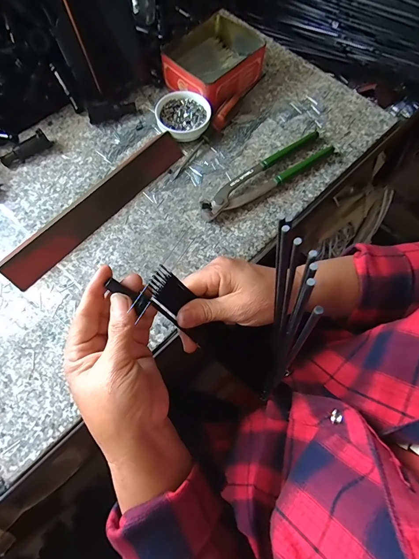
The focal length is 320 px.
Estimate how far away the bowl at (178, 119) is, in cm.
42.9
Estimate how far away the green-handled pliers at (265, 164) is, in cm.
40.0
